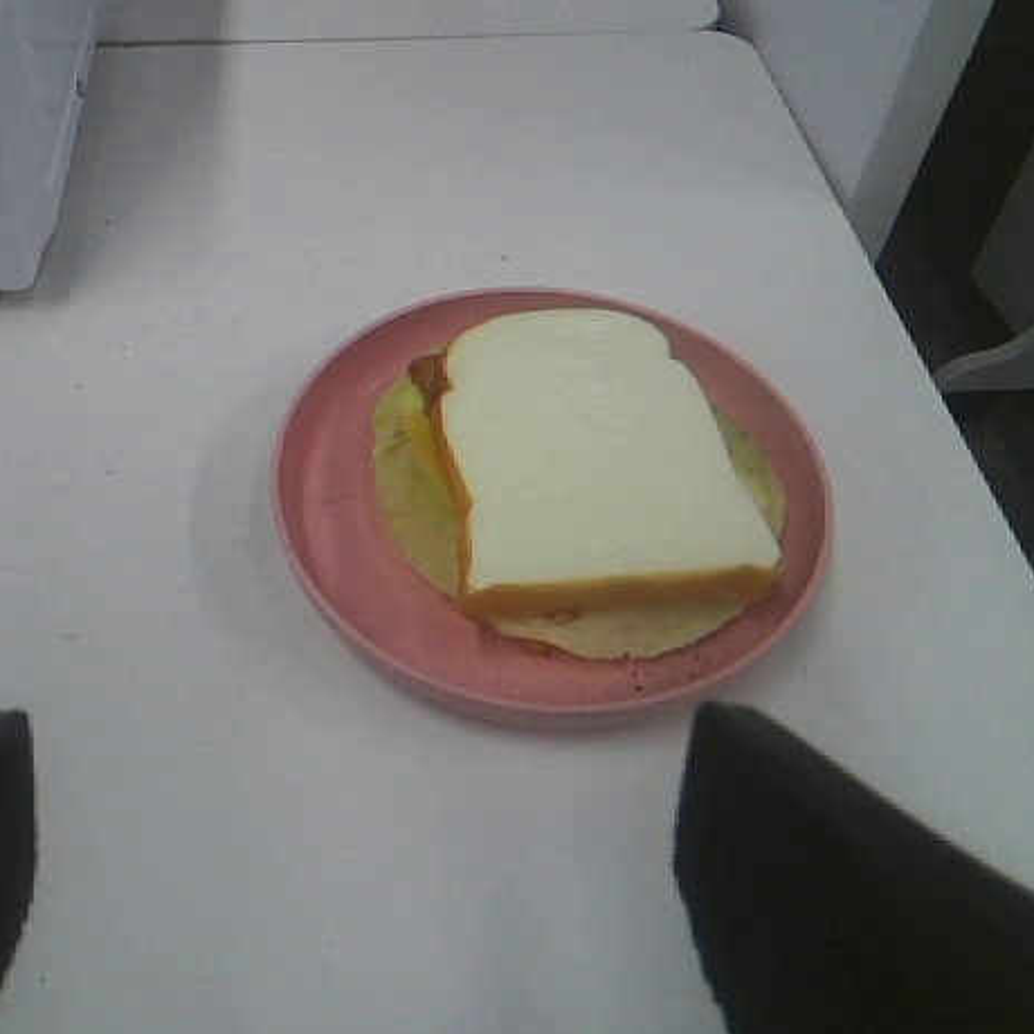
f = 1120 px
the pink plate how wide Answer: My estimate is 20.8 centimetres.
Camera distance of the pink plate? Answer: Maybe 43.2 centimetres.
